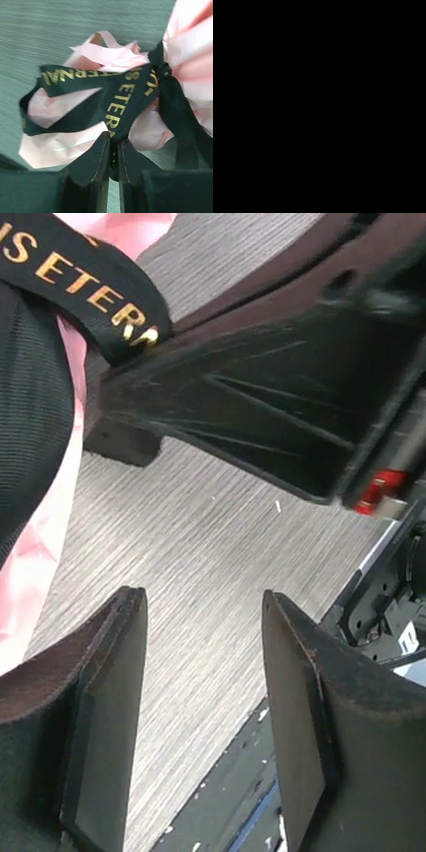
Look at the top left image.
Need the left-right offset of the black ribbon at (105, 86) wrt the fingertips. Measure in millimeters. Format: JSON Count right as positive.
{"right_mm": -5}

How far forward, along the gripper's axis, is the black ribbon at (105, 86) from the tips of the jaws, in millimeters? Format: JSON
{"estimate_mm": 29}

